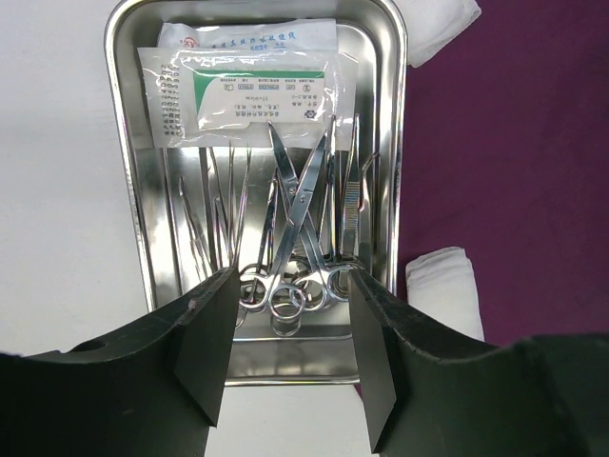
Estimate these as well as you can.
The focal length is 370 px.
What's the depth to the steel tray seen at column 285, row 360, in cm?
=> 27.4cm
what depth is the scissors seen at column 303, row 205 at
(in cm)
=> 25.0cm
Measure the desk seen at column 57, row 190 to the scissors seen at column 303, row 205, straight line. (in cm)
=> 17.4cm
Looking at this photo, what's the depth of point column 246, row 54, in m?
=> 0.223m
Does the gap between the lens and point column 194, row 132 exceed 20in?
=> nope
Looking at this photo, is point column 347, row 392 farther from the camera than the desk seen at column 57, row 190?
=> yep
